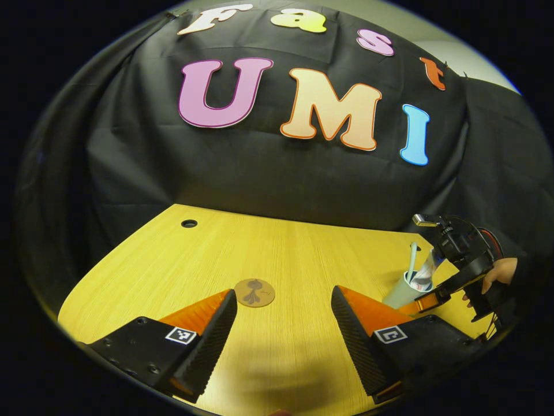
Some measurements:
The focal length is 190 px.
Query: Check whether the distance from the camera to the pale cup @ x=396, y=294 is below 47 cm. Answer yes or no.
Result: yes
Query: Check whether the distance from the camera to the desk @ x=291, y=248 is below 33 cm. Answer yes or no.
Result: no
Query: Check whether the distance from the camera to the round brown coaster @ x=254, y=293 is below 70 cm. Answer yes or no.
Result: yes
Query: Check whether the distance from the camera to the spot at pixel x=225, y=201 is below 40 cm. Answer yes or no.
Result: no
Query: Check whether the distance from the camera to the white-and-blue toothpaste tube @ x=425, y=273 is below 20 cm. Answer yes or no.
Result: no
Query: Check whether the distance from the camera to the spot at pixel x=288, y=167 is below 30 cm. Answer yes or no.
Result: no
